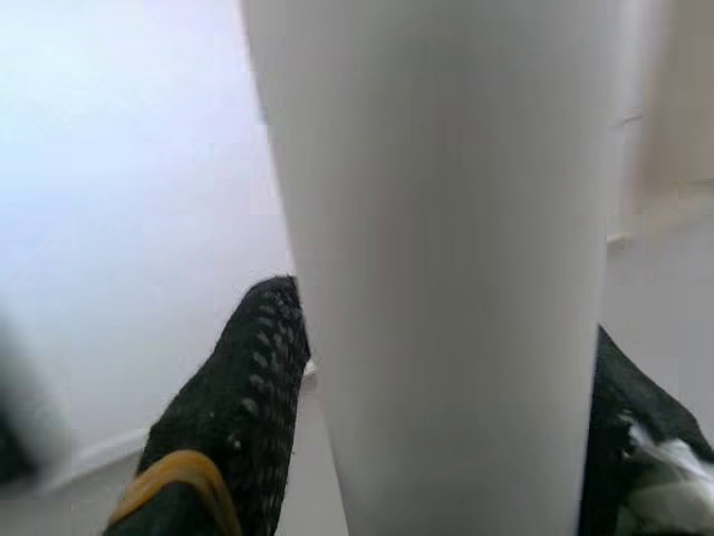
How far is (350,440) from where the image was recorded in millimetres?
63

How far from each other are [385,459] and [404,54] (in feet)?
0.170

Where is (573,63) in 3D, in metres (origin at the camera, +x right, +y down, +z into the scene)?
(0.025, -0.023, 0.051)

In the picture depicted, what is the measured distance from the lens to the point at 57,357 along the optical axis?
2.666ft

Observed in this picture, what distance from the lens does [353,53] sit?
51 mm

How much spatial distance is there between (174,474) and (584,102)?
0.223 feet

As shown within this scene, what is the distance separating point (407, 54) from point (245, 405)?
4.9cm

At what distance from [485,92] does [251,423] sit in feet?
0.166

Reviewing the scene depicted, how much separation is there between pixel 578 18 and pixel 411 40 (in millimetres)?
18

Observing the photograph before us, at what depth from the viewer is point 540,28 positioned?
4.9cm

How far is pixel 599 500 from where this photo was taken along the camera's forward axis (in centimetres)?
5.9

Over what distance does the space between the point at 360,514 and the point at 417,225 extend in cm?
4.4

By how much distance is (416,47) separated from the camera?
0.165ft

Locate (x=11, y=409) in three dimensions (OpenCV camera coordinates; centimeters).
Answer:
(-62.3, 26.4, 80.3)

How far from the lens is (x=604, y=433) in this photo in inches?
2.34

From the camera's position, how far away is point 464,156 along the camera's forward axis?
5.2cm

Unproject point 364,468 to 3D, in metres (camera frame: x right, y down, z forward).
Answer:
(0.001, 0.029, 0.063)

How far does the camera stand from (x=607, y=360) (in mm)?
63
